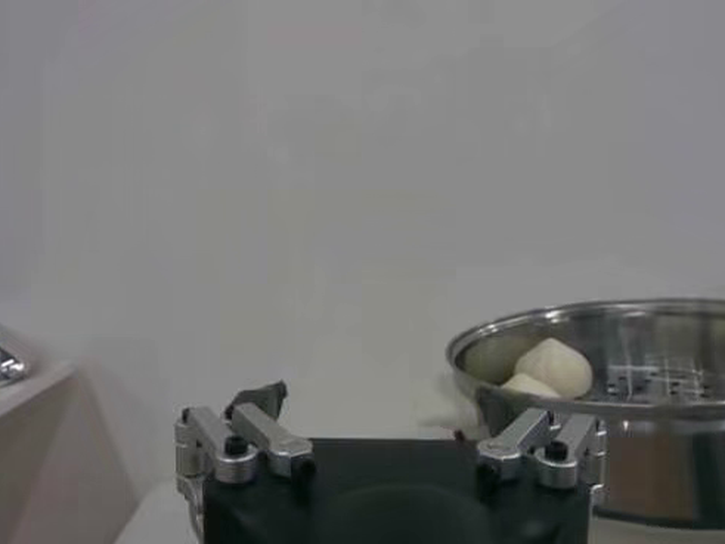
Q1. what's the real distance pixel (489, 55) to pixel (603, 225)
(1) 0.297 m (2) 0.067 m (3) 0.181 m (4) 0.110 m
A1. 1

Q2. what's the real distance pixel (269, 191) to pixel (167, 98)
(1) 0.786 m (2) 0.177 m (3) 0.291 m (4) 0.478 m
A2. 2

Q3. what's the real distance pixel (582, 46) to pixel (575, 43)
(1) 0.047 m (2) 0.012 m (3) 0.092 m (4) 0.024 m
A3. 2

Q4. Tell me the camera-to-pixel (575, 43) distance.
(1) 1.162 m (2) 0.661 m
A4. 2

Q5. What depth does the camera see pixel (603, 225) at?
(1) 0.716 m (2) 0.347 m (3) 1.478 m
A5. 1

